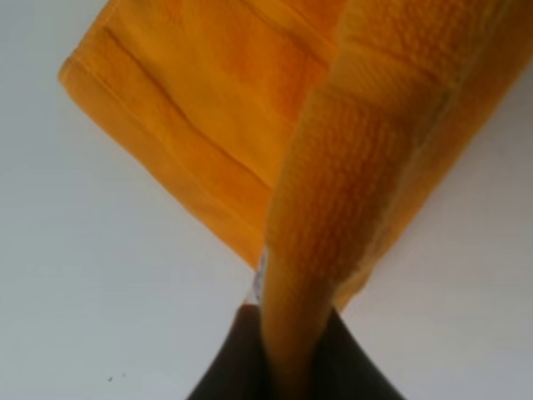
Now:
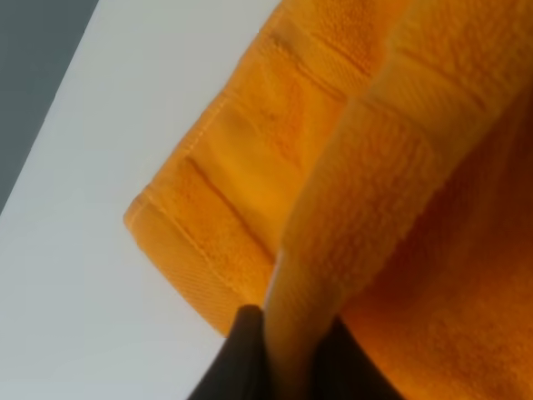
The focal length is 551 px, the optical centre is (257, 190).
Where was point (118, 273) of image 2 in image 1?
[53, 107]
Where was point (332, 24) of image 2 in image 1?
out of view
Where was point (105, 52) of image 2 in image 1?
out of view
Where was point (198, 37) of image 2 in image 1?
out of view
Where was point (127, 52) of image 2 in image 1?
out of view
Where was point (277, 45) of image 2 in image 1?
out of view
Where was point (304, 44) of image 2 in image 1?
out of view
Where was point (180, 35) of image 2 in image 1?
out of view
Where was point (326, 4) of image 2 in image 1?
out of view
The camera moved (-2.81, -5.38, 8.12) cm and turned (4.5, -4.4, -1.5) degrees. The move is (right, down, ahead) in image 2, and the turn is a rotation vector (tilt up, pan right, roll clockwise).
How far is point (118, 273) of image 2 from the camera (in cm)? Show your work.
In image 1: (53, 107)
Lens distortion: small
Without the rotation = (53, 107) rotated by (-4.5, 4.4, 1.5) degrees = (103, 148)
Shift in y = 148 - 273 = -125 px
Pixels from centre = 148 - 190 = -42 px
Depth = (focal length * move down - pixels from centre * move ahead) / shift = (551 * (-5.38) - (-42) * 8.12) / (-125) = (-2964.38 - (-341.04)) / (-125) = -2623.34 / (-125) = 21.0 cm
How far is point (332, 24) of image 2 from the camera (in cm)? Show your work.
In image 1: out of view, so can't triangulate
Depth by eye: about 17.0 cm
